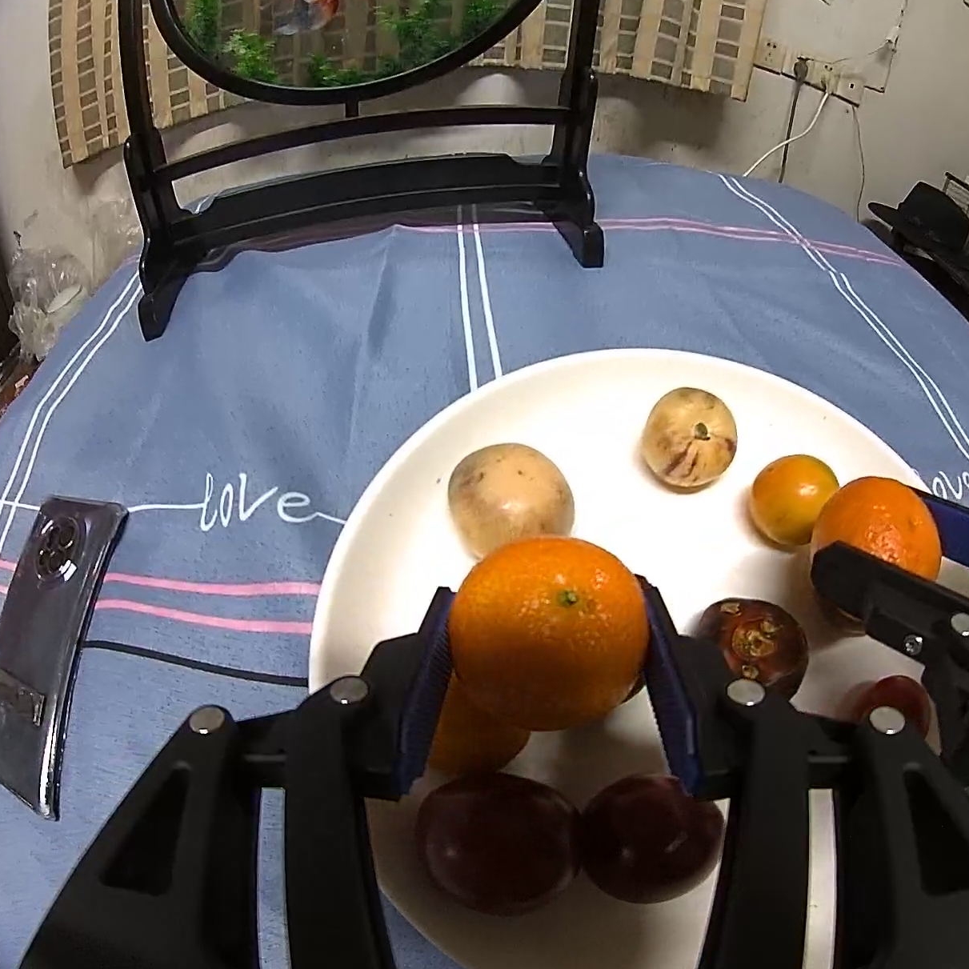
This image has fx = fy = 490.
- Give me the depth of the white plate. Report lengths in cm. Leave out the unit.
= 20.7
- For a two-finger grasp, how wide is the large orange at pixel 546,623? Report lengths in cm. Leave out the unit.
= 4.2
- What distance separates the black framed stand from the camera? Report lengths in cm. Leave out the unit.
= 27.8
